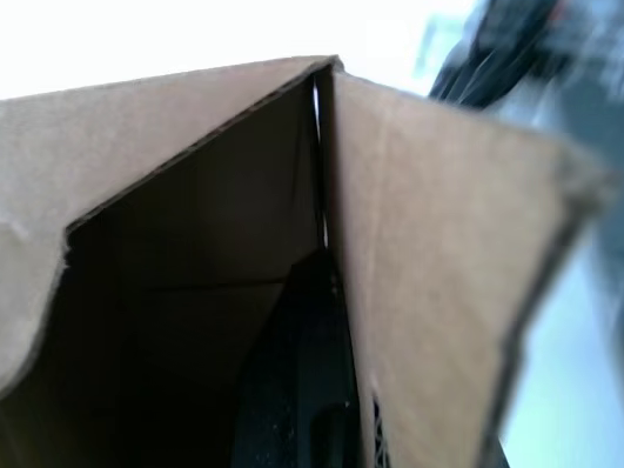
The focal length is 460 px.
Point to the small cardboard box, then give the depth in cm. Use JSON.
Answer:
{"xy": [433, 252], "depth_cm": 7.1}

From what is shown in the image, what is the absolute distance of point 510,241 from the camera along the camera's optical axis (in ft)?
0.157

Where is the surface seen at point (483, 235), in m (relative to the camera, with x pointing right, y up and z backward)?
(0.020, 0.000, -0.054)

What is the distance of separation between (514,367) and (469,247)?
0.017 metres

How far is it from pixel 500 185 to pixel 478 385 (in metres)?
0.027

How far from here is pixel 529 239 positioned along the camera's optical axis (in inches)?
1.77

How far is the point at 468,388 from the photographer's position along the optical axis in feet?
0.207

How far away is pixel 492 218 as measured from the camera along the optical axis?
0.052m

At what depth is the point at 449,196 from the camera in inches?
2.59

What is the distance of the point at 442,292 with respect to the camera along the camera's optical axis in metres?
0.066

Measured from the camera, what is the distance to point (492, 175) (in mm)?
53

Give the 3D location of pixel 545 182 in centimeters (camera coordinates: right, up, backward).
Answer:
(2.2, 0.5, -4.4)

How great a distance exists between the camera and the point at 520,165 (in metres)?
0.048
